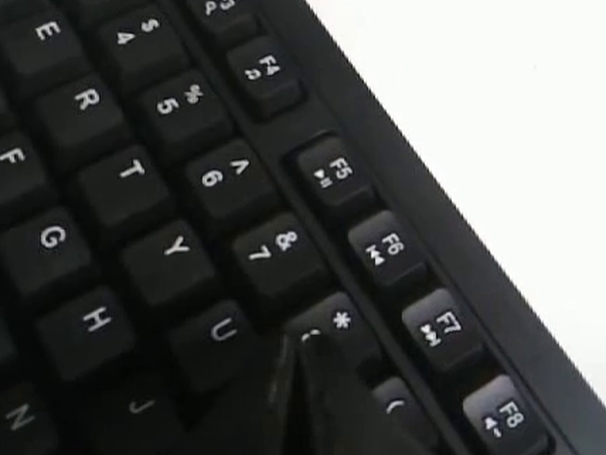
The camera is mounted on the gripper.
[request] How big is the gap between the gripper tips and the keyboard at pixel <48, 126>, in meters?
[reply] 0.076m
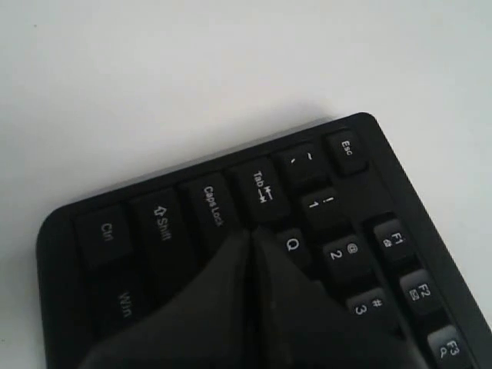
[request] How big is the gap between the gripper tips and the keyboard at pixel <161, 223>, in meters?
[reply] 0.037m
